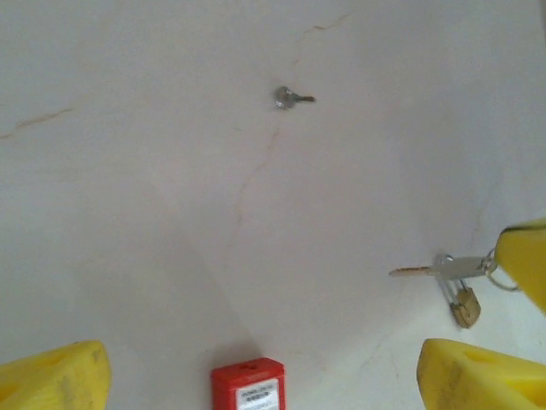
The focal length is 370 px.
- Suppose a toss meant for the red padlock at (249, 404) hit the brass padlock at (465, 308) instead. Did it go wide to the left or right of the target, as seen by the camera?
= right
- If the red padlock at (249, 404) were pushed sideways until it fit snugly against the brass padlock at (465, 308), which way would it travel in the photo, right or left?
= right
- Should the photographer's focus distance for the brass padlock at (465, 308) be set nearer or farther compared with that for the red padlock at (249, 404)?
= farther
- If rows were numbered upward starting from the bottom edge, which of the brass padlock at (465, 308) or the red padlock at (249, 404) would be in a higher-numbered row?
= the brass padlock
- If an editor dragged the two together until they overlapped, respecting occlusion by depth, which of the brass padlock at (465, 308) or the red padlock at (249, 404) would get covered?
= the brass padlock
